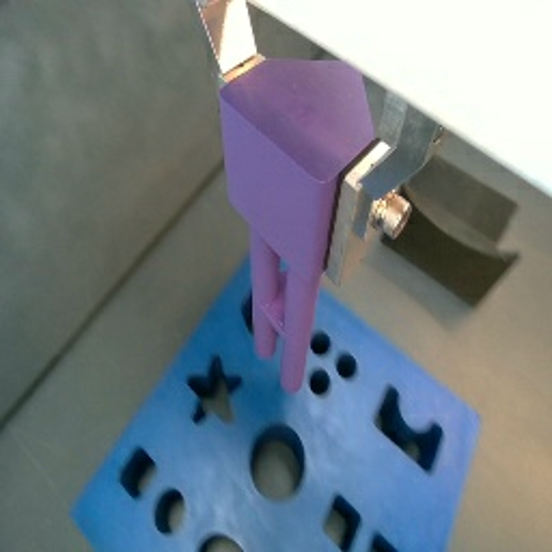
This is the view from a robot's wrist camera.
[request] Under 7 inches from the camera, the spot at pixel (x=440, y=527)? Answer yes or no.
[reply] no
[request] From the camera, how far is the spot at pixel (x=177, y=167)? (Unit: inches) Write numbers in words.
[reply] sixteen inches
[request] need distance the spot at pixel (x=240, y=449) to the spot at pixel (x=177, y=167)
(Unit: inches) Write numbers in words.
[reply] ten inches
